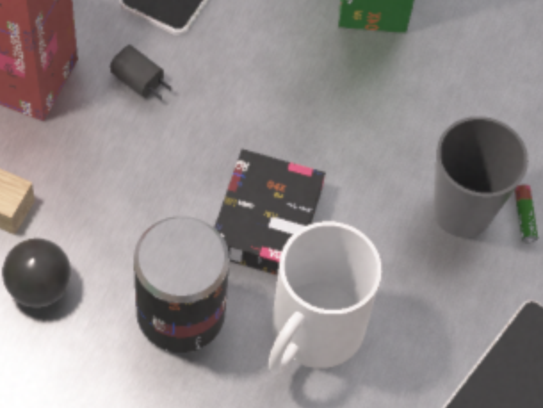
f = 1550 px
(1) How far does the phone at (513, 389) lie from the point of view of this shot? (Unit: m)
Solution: 1.27 m.
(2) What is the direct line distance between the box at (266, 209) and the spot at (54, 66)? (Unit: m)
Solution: 0.22 m.
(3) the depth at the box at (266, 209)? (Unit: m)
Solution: 1.30 m.
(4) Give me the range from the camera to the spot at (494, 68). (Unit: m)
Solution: 1.42 m.
